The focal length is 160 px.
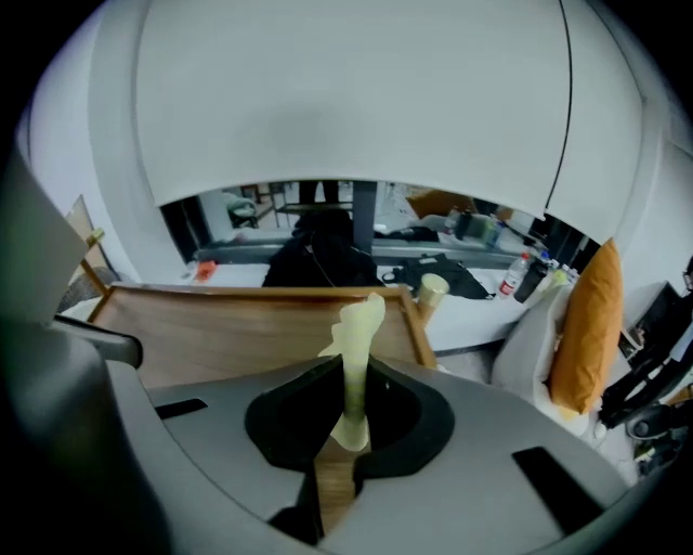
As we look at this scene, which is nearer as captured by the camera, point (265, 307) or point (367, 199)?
point (265, 307)

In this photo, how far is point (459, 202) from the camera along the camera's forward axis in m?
0.981

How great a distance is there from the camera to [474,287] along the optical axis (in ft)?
1.870

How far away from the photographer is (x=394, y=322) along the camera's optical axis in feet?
0.536

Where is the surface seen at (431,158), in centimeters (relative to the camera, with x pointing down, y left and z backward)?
(-32.7, -21.9, -37.7)

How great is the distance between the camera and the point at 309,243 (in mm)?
564

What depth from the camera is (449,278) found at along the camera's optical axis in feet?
1.943

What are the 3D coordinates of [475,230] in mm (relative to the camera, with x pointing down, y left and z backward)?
(-327, -887, -1004)

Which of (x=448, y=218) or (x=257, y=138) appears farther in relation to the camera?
(x=448, y=218)

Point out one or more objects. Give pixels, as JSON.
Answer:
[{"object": "bottle", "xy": [518, 275]}, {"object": "cloth", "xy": [358, 331]}]

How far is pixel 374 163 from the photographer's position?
390mm

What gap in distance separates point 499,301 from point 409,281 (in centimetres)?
41.5

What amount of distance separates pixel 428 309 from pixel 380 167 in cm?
40.9

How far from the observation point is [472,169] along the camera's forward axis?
0.384m

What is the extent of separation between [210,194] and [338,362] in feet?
3.979

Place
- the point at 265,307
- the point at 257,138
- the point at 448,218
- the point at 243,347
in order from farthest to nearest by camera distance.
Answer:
the point at 448,218, the point at 257,138, the point at 265,307, the point at 243,347

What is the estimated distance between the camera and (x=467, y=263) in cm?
74.6

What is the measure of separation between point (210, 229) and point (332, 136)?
3.024 feet
